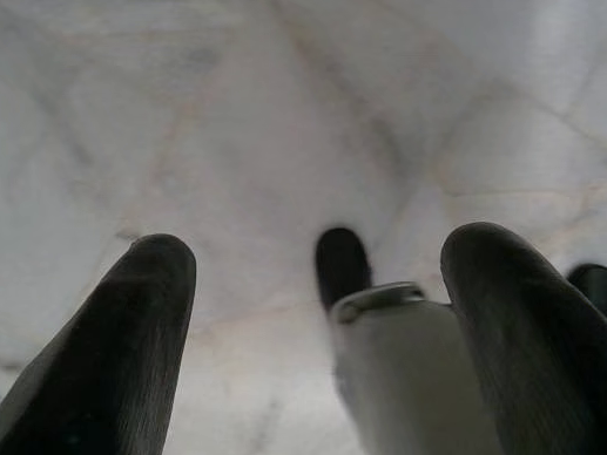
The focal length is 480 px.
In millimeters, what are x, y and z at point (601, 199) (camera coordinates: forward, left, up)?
(615, -379, 35)

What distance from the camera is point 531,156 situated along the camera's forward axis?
0.62m

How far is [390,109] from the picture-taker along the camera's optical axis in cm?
61.7

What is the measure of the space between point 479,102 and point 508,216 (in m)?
0.15

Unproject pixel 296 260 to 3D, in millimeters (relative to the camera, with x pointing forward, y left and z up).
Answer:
(627, 10, -44)

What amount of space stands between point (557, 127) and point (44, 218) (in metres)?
0.69

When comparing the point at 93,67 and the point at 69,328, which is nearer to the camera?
the point at 69,328

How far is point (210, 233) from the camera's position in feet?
2.08

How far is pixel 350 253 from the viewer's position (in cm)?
60.7

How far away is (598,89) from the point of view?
618 millimetres

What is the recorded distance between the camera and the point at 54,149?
0.64 metres

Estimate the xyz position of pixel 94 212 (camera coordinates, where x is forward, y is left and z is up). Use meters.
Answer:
(0.644, 0.285, 0.020)

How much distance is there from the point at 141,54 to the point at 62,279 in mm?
326

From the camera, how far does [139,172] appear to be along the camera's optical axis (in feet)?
2.09

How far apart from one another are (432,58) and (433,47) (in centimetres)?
1.4

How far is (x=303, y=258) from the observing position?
0.63 m

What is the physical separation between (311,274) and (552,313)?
0.56 meters

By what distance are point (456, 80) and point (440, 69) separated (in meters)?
0.02

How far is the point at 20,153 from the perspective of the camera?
648mm
